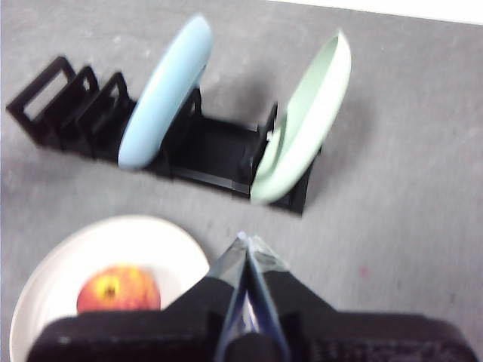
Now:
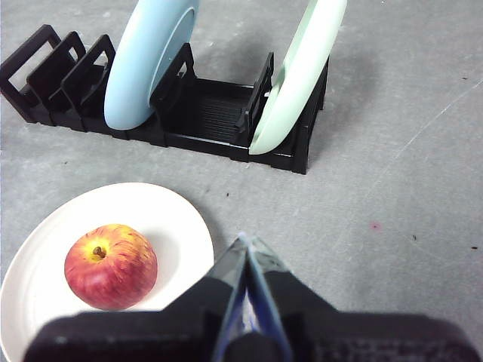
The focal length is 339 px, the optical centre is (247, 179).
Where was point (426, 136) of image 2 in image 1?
[415, 186]
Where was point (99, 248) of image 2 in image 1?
[110, 287]
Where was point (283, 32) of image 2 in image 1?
[286, 72]
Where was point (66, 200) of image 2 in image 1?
[75, 229]
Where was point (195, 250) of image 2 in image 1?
hidden
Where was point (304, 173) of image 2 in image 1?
[300, 215]
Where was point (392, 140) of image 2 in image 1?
[383, 188]
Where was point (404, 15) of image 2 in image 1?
[401, 63]
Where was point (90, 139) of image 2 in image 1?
[98, 169]
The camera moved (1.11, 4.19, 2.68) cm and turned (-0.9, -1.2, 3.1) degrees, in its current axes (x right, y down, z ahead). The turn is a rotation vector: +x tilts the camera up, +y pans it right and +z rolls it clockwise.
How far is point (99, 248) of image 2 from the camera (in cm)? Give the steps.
In image 1: (110, 287)
Lens distortion: small
Without the rotation = (110, 287) rotated by (0.9, 1.2, -3.1) degrees = (125, 287)
Disparity in y = 287 - 248 = 39 px
Pixels from centre = 287 - 179 = 108 px
Depth = (focal length · move down - pixels from centre · move ahead) / disparity = (339 · 4.19 - 108 · 2.68) / 39 = (1420.41 - 289.44) / 39 = 1130.97 / 39 = 29.0 cm
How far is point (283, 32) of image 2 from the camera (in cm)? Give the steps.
In image 1: (286, 72)
Lens distortion: small
Without the rotation = (286, 72) rotated by (0.9, 1.2, -3.1) degrees = (287, 64)
Disparity in y = 64 - 32 = 32 px
Pixels from centre = 64 - 179 = -115 px
Depth = (focal length · move down - pixels from centre · move ahead) / disparity = (339 · 4.19 - (-115) · 2.68) / 32 = (1420.41 - (-308.2)) / 32 = 1728.61 / 32 = 54.0 cm
